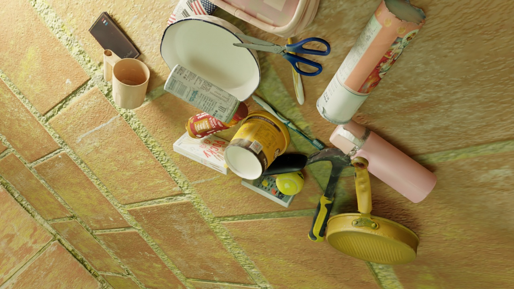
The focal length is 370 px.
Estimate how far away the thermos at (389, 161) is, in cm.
67.8
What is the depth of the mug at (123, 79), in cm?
90.8
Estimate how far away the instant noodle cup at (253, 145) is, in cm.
80.2
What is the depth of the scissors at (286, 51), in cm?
65.1
